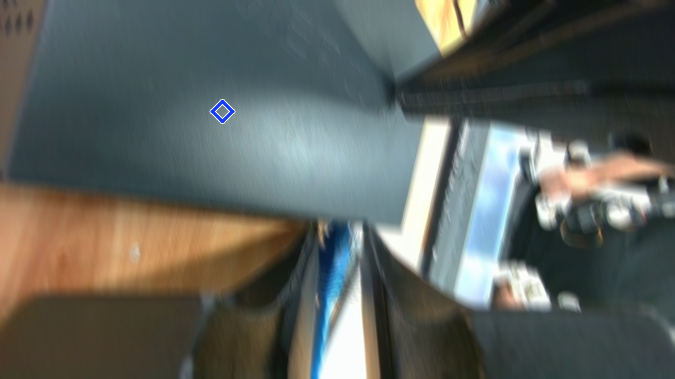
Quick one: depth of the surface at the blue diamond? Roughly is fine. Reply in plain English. Roughly 80 millimeters.
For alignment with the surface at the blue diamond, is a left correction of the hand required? Yes.
